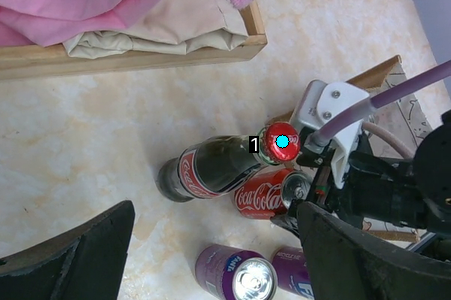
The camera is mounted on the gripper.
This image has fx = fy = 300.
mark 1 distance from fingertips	0.069 meters
